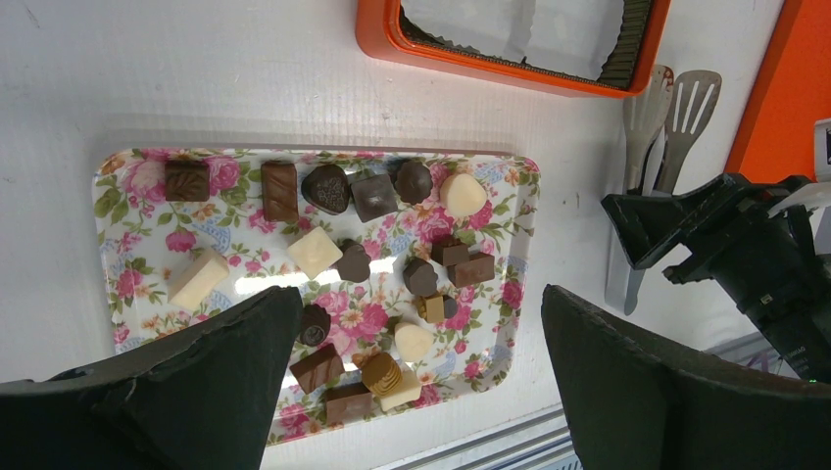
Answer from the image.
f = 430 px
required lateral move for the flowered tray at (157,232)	left
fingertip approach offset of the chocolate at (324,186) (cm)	11.5
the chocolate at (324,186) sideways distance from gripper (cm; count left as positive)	6.0
